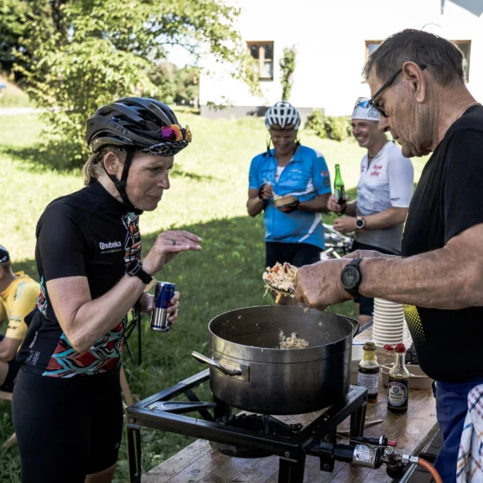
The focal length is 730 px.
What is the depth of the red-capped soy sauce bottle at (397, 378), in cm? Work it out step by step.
Edges: (400, 343), (397, 413)
Actual size ≈ 29.6 cm
Apparent size = √((400 - 397)² + (413 - 343)²) = 70 px
Depth = focal length · actual size / apparent size = 730 · 29.6 / 70 = 308.7 cm
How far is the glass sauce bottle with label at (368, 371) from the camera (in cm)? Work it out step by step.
Edges: (370, 341), (368, 401)
Actual size ≈ 26.1 cm
Apparent size = √((370 - 368)² + (401 - 341)²) = 60 px
Depth = focal length · actual size / apparent size = 730 · 26.1 / 60 = 317.6 cm
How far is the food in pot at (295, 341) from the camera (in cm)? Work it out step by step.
Edges: (278, 341), (308, 343)
Actual size ≈ 10.8 cm
Apparent size = √((308 - 278)² + (343 - 341)²) = 30 px
Depth = focal length · actual size / apparent size = 730 · 10.8 / 30 = 262.8 cm
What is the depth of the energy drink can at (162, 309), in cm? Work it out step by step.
Edges: (166, 281), (159, 331)
Actual size ≈ 20.3 cm
Apparent size = √((166 - 159)² + (331 - 281)²) = 50 px
Depth = focal length · actual size / apparent size = 730 · 20.3 / 50 = 296.4 cm
